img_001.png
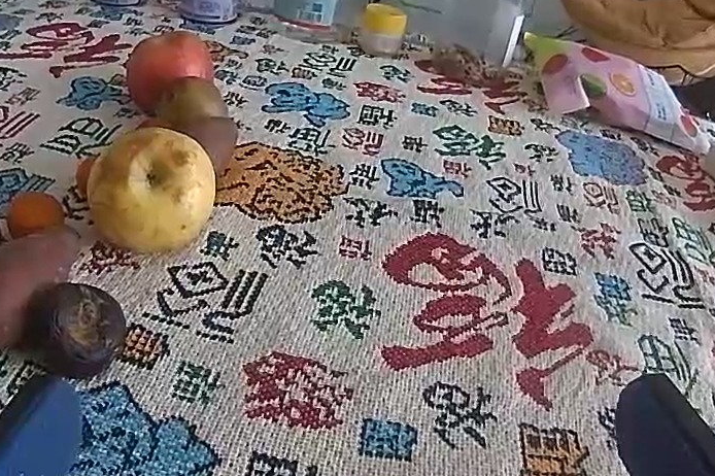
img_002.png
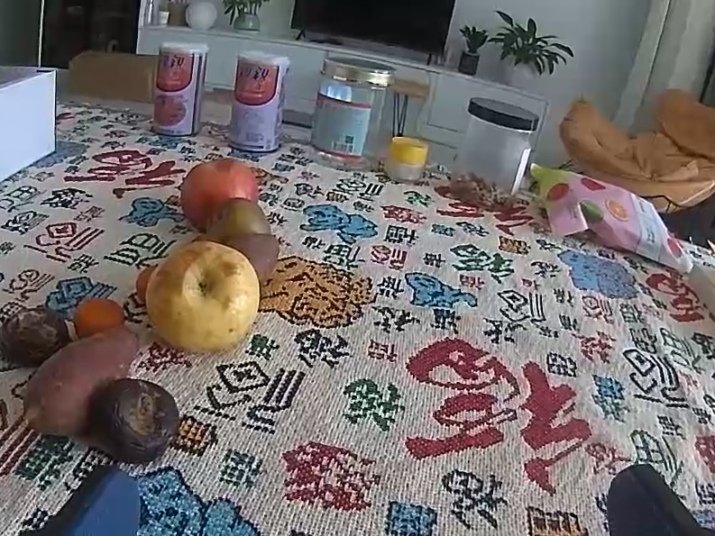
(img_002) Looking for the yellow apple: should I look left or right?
Left.

